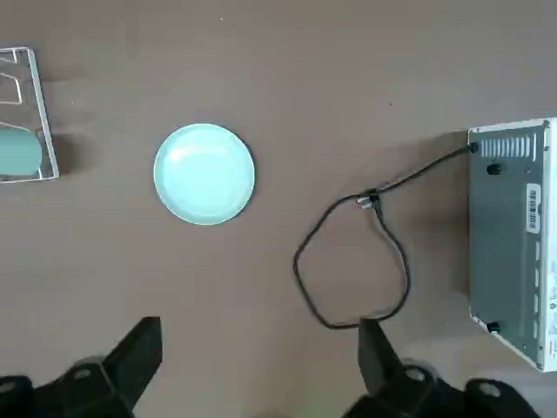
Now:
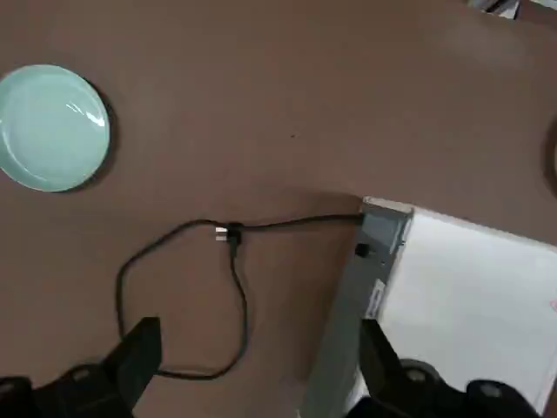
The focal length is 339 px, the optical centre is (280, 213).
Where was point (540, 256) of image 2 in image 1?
out of view
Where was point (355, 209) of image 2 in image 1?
[464, 142]
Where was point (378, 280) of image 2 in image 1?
[528, 184]
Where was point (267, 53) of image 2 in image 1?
[349, 45]
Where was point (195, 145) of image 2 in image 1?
[318, 142]
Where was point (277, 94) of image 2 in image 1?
[368, 75]
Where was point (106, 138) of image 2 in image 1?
[251, 164]
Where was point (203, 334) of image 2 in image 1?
[373, 286]
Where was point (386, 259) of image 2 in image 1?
[531, 167]
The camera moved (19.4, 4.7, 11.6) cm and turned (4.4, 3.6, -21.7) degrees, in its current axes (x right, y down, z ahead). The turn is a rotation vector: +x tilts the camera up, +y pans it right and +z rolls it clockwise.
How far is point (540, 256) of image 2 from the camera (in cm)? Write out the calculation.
Match in image 1: out of view, so can't triangulate
Depth by eye ≈ 33.1 cm
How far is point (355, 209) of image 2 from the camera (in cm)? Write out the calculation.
Match in image 1: (464, 142)
Lens distortion: small
Without the rotation = (464, 142) rotated by (-4.4, -3.6, 21.7) degrees = (445, 236)
Shift in x = 445 − 355 = 90 px
Pixels from centre = 445 − 280 = 165 px
Depth = (focal length × move right − pixels from centre × move ahead) / shift = (339 × 19.4 − 165 × 11.6) / 90 = (6576.6 − 1914) / 90 = 4662.6 / 90 = 51.8 cm
